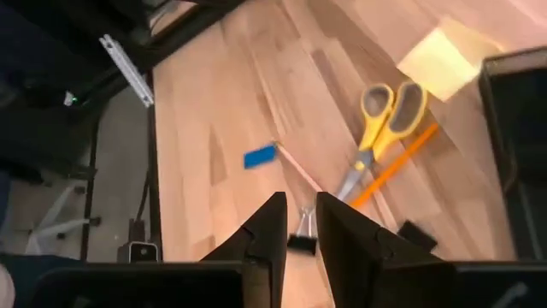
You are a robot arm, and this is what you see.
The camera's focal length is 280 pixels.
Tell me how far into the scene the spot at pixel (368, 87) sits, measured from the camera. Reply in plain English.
The z-distance from the camera to the spot at pixel (368, 87) is 0.348 m.

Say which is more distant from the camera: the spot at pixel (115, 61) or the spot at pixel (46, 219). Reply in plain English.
Of the spot at pixel (115, 61) and the spot at pixel (46, 219), the camera is farther from the spot at pixel (46, 219).

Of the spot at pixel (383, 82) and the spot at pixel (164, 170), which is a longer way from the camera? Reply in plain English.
Comparing the spot at pixel (164, 170) and the spot at pixel (383, 82), the more distant object is the spot at pixel (164, 170).

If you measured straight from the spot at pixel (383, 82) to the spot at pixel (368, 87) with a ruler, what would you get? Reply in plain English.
The spot at pixel (383, 82) and the spot at pixel (368, 87) sit about 0.018 m from each other.

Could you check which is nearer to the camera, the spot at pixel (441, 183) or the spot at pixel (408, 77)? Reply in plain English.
Of the spot at pixel (441, 183) and the spot at pixel (408, 77), nearest the camera position is the spot at pixel (441, 183).

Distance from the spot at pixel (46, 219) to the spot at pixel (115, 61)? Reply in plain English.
From the spot at pixel (115, 61) to the spot at pixel (46, 219) it is 1.928 m.

